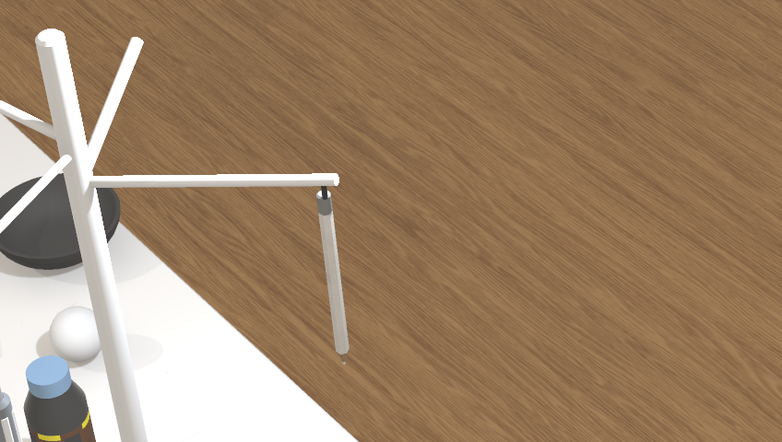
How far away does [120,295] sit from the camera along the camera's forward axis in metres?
1.802

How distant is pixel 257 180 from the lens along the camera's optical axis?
1.259 metres

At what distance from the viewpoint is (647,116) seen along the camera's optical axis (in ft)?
10.106

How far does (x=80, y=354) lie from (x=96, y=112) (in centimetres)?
149.2

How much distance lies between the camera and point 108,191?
185.6 cm

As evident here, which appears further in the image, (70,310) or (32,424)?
(70,310)

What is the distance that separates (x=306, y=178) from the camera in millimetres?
1247

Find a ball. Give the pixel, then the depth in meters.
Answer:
(75, 334), 1.716 meters

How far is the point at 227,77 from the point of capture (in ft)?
10.574

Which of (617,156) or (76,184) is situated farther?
(617,156)

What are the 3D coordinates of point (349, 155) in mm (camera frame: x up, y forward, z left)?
(89, 3065, 55)

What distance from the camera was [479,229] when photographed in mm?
2925

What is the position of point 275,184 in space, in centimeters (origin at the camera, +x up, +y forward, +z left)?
(2.0, 125.6, 6.4)

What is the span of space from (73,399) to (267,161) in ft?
4.887

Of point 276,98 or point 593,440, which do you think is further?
point 276,98

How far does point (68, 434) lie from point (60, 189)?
33.3cm

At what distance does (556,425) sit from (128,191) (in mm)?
727

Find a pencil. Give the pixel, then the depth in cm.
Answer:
[333,274], 129.0 cm

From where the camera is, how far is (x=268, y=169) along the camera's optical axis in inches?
120.22
